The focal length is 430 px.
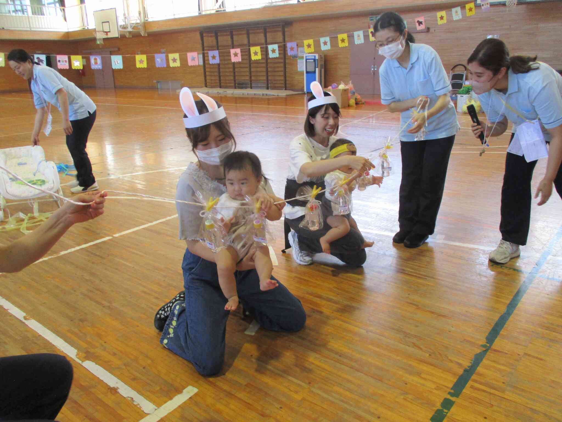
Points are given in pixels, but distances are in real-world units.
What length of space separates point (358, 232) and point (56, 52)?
2464 cm

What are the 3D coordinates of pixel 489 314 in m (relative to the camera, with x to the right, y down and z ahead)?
(1.10, 0.54, 2.26)

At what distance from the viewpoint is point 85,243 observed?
342cm

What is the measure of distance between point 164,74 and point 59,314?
63.1 ft

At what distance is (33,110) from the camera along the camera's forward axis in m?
13.2

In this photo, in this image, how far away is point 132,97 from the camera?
17.1 m

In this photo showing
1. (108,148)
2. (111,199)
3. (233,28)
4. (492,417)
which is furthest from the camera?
(233,28)

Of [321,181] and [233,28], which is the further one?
[233,28]

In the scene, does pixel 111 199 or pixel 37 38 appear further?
pixel 37 38

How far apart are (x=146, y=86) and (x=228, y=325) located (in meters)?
20.6

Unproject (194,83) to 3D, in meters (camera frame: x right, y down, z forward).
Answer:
(-3.81, -5.60, 18.88)

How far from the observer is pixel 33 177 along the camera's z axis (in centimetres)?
407

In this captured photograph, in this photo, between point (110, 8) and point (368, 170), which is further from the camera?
point (110, 8)

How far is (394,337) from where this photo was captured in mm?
2102

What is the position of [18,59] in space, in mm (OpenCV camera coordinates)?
(-2544, -1465, 4148)

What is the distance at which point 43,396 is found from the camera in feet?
4.31

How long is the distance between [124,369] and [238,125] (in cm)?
764

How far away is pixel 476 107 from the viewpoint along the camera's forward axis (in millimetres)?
8438

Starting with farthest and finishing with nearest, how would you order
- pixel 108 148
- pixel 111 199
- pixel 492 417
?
pixel 108 148, pixel 111 199, pixel 492 417

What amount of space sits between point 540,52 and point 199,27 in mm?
12048

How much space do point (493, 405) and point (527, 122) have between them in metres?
1.64

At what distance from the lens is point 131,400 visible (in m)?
1.75

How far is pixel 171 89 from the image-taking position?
19.9 m
